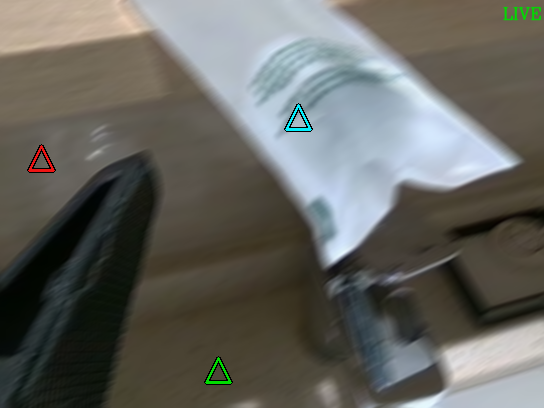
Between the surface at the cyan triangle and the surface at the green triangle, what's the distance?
about 34.8 cm
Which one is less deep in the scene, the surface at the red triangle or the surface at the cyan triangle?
the surface at the cyan triangle
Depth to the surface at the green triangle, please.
about 43.4 cm
